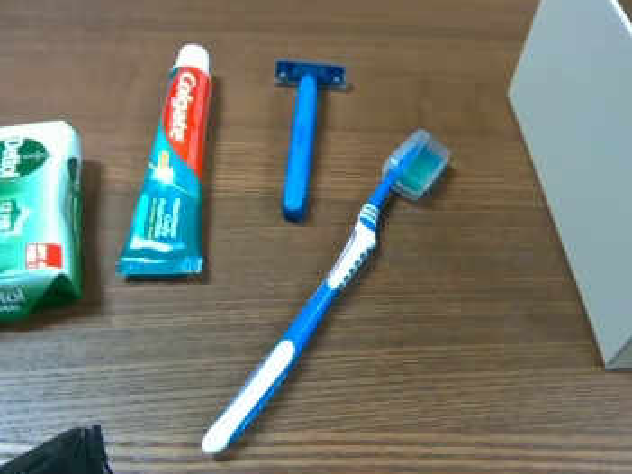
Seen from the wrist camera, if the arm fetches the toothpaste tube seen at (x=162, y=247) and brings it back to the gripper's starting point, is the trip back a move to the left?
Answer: No
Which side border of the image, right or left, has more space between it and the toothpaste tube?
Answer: Right
